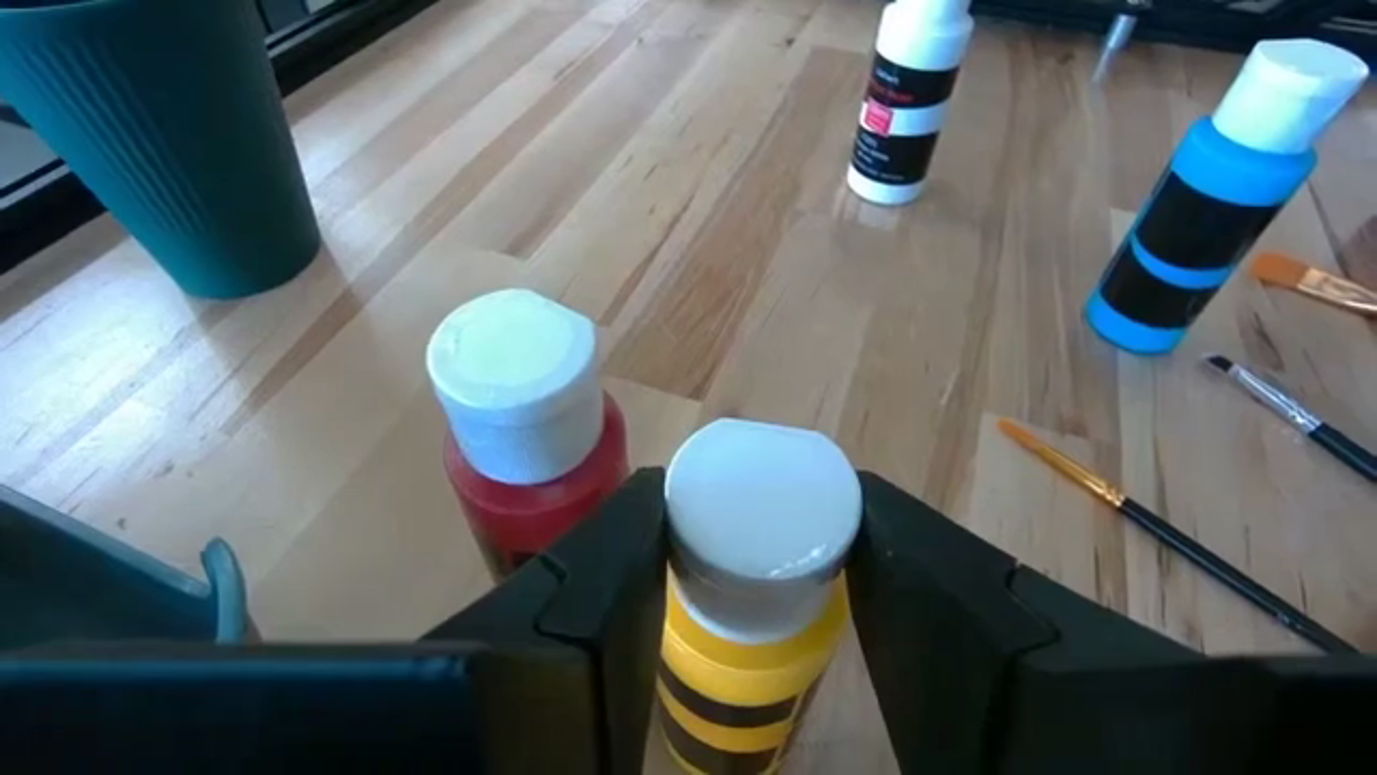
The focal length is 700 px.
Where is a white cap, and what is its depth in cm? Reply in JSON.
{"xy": [513, 343], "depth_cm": 11.0}
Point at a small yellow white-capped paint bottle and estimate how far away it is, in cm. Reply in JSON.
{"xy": [762, 485], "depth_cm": 9.4}
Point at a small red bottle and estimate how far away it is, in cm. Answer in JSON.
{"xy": [538, 466], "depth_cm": 11.6}
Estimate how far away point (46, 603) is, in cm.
17.6
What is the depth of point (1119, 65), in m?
0.412
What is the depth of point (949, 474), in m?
0.216
